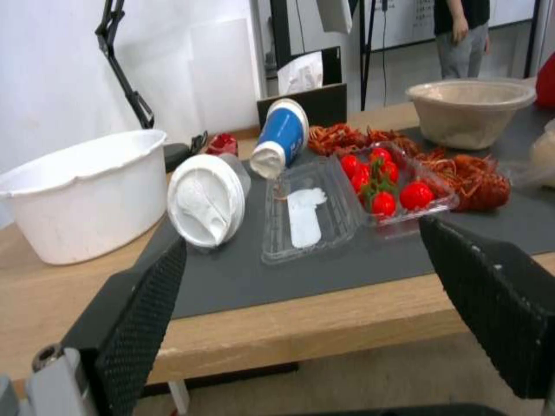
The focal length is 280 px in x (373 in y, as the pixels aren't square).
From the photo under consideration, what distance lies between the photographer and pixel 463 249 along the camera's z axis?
0.093 meters

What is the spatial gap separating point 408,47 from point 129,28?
2.609m

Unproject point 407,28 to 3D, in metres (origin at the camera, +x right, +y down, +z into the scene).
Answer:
(1.126, -1.187, 2.405)

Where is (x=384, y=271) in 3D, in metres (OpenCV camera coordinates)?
(0.101, 0.042, 0.263)

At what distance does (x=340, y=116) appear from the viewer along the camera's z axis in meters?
0.730

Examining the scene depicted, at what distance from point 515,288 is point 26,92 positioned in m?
1.096

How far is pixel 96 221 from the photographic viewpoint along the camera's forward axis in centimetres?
36.4

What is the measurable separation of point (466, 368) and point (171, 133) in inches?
47.30

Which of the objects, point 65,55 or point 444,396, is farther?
point 444,396

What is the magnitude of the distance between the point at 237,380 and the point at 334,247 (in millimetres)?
1015

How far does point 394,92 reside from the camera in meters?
2.769

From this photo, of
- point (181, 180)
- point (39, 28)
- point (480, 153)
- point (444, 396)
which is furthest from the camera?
point (444, 396)

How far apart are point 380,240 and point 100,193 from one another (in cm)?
34.0

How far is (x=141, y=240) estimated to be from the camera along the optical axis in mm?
406

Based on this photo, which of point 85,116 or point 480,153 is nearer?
point 480,153

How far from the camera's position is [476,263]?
87mm

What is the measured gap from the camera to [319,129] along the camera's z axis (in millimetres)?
608

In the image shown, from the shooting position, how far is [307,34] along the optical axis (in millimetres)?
2552

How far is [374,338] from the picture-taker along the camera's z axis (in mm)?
224

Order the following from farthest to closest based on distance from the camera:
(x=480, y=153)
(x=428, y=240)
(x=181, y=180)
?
1. (x=480, y=153)
2. (x=181, y=180)
3. (x=428, y=240)

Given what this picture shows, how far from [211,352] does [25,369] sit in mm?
173

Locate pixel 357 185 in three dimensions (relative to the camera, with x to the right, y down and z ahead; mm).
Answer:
(105, -26, 368)

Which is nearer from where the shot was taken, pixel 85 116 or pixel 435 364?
pixel 85 116
